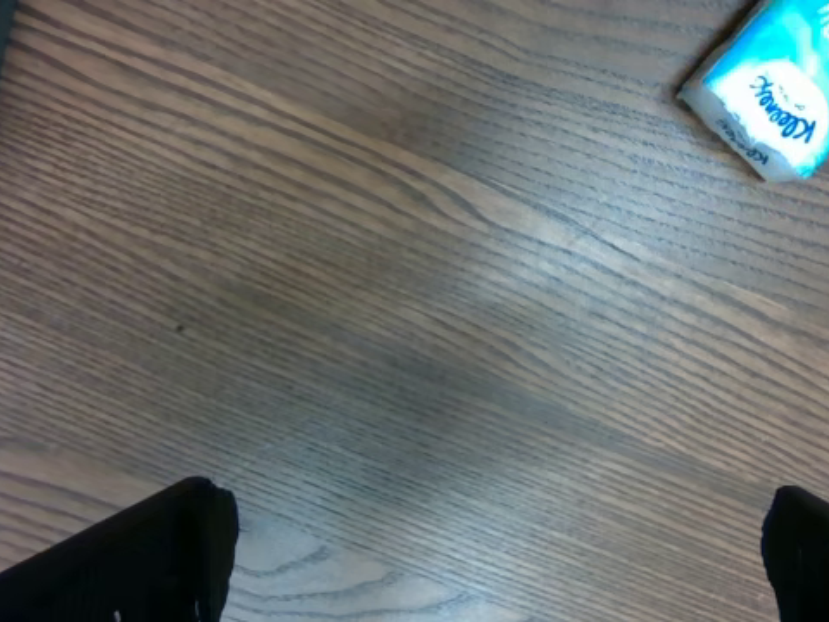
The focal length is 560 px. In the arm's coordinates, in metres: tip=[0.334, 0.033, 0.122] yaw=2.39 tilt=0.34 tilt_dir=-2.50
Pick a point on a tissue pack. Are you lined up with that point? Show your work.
Tissue pack: at (800, 71)
Spot straight below the gripper: (471, 357)
Gap right in the image ≈ 0.110 m
Gap up in the image ≈ 0.104 m
Image right, in the arm's axes = (cos(yaw), sin(yaw)) = (cos(2.39), sin(2.39)) = (-0.731, 0.683)
Image up, in the arm's axes = (-sin(yaw), cos(yaw)) = (-0.683, -0.731)
Move = gap right × image right + gap up × image up = 0.110 × (-0.731, 0.683) + 0.104 × (-0.683, -0.731) = (-0.151, -0.001) m
Goal = tip + move = (0.334, 0.033) + (-0.151, -0.001) = (0.183, 0.032) m
Distance to move = √((-0.151)² + (-0.001)²) = 0.151 m
Lined up (within 0.02 m)? 0.151 ≥ 0.02, so no
